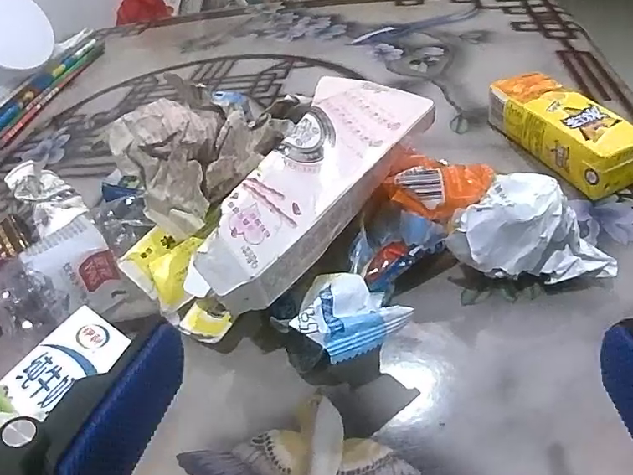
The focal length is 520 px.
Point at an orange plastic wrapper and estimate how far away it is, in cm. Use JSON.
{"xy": [426, 187], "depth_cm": 25.9}
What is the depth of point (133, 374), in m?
0.083
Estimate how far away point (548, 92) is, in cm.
39.5
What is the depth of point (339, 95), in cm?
29.0
